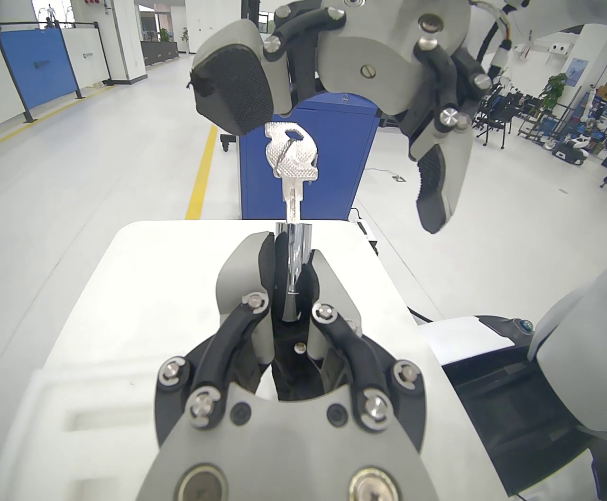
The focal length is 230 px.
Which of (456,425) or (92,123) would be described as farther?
(92,123)

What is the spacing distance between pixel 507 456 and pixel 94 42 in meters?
6.99

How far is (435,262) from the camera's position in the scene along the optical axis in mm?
1592

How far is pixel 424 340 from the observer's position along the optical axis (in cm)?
39.2

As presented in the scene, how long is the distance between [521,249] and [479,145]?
3403mm

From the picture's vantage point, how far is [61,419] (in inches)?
8.99

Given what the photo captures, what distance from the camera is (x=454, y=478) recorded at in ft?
0.82

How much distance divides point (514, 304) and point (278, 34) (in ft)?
6.51

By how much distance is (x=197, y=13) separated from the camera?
5182 mm

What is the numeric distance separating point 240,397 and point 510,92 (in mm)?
7568

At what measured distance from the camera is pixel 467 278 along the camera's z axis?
4.940ft

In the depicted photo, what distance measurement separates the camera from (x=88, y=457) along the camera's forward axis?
0.692 ft

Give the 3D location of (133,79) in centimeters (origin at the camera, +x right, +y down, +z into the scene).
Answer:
(-338.0, -376.4, 456.1)

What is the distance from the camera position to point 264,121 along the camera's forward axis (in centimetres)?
13.9

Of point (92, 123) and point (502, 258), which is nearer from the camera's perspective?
point (502, 258)

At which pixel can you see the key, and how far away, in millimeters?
(291, 158), 111 millimeters

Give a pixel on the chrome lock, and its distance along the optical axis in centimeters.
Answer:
(298, 242), 10.9 centimeters

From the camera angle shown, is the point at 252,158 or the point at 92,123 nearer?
the point at 252,158

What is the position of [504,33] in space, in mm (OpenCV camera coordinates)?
(132, -136, 120)

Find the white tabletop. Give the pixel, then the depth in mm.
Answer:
[151, 285], 413 mm
